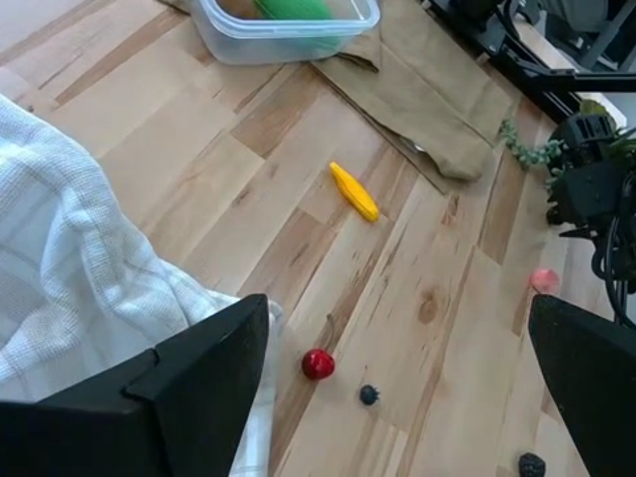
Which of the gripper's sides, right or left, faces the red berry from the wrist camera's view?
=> left
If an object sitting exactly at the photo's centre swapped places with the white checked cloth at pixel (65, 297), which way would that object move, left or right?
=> left
